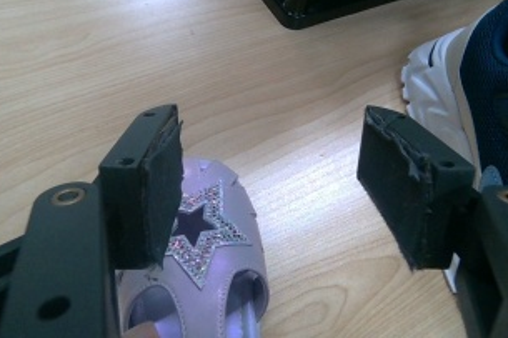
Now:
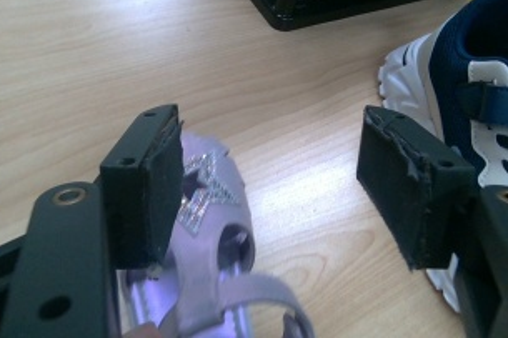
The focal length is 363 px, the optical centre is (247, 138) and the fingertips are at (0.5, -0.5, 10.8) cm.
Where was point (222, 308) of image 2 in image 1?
out of view
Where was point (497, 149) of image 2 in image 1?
out of view
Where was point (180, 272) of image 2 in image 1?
[185, 332]
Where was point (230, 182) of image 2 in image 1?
[240, 215]
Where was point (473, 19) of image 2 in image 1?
out of view
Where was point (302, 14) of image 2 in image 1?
[315, 9]
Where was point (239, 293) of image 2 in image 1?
out of view
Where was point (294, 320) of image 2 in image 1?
out of view
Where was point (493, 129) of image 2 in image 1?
out of view
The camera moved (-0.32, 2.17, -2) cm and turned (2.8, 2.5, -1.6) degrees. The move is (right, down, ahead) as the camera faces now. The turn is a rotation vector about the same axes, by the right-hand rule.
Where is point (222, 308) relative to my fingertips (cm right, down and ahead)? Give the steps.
Same point in image 1: out of view, so can't triangulate
Depth ≈ 12.3 cm
Right of the camera = (x - centre x) * depth / focal length = (222 - 247) * 12.3 / 363 = -0.8 cm
Down from the camera = (y - centre y) * depth / focal length = (308 - 138) * 12.3 / 363 = 5.8 cm
Offset = (right, down, depth) - fingertips = (-0.8, 5.8, 12.3) - (0.5, -0.5, 10.8) = (-1.3, 6.3, 1.5) cm
If I closed now, would that point be between the fingertips? no
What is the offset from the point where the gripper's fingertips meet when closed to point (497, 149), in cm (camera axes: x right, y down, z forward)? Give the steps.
Same point in image 1: out of view, so can't triangulate
Depth ≈ 19.0 cm
Right of the camera = (x - centre x) * depth / focal length = (497 - 247) * 19.0 / 363 = 13.1 cm
Down from the camera = (y - centre y) * depth / focal length = (149 - 138) * 19.0 / 363 = 0.6 cm
Offset = (right, down, depth) - fingertips = (13.1, 0.6, 19.0) - (0.5, -0.5, 10.8) = (12.6, 1.1, 8.2) cm
If I closed now, would that point be between the fingertips? no
